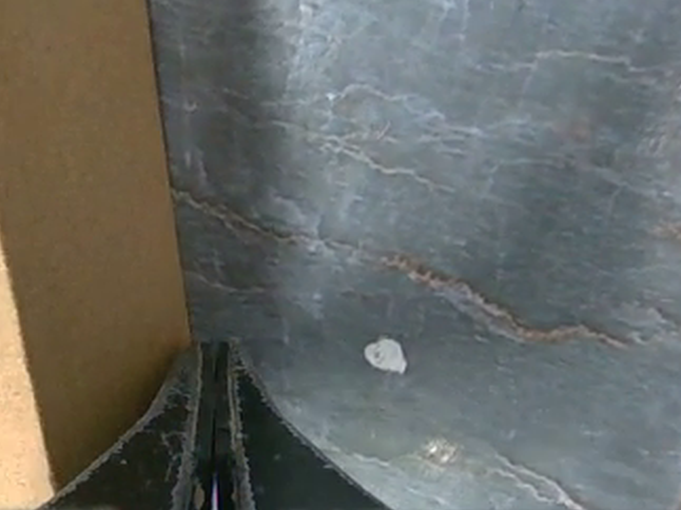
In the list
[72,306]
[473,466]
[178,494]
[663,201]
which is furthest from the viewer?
[473,466]

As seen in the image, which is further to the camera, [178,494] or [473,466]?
[473,466]

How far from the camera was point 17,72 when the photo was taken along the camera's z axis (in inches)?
3.70

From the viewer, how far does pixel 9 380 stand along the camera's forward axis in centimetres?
9.8

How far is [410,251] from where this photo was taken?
13.7 centimetres

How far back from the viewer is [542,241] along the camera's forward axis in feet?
0.433

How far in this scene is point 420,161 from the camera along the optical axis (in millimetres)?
132

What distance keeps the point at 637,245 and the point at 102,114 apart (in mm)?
81

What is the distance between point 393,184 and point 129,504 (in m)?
0.072

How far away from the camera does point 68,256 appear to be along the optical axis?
0.344 ft

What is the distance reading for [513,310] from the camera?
13.7cm

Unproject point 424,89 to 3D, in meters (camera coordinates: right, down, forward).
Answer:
(0.012, -0.025, 0.128)

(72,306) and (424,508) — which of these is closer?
(72,306)

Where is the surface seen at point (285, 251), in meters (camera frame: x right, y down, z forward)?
(-0.010, -0.001, 0.142)

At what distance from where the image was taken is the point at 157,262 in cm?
13.2

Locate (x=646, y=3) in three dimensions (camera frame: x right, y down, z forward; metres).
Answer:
(0.041, -0.034, 0.119)

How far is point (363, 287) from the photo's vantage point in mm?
141

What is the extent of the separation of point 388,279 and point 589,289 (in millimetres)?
31

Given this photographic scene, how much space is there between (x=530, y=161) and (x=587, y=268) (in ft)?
0.062

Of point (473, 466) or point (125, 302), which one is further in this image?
point (473, 466)

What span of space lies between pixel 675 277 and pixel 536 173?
25mm

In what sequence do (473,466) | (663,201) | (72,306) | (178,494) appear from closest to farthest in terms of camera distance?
(178,494), (72,306), (663,201), (473,466)

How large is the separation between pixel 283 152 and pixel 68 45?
42 mm
